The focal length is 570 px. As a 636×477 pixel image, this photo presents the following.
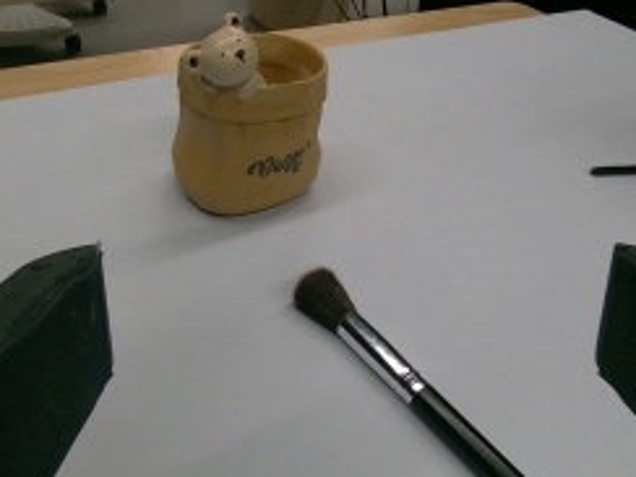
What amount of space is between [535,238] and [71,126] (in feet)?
0.98

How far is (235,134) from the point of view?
280mm

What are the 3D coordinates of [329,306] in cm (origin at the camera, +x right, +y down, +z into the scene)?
(0.5, 3.0, 25.6)

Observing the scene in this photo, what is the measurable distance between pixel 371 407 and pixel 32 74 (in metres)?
0.40

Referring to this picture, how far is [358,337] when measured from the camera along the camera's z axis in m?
0.25

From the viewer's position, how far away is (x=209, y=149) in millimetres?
289

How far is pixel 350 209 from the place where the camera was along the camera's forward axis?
1.090 ft

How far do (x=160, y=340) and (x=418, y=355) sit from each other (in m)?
0.11

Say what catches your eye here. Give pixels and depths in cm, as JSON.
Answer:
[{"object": "pot", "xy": [251, 131], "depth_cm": 28.1}, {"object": "brush", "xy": [433, 415], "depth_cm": 22.3}]

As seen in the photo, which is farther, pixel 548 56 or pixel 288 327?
pixel 548 56

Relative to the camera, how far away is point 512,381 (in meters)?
0.25

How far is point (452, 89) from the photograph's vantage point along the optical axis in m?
0.47

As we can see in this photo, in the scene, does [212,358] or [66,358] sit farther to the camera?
[212,358]

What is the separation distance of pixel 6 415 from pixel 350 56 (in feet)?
1.56

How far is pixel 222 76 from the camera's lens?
25.4cm

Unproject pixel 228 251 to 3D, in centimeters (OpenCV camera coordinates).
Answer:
(-4.7, 0.7, 29.3)

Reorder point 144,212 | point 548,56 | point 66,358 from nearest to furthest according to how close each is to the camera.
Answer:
point 66,358, point 144,212, point 548,56

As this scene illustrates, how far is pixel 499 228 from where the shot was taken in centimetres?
33.5
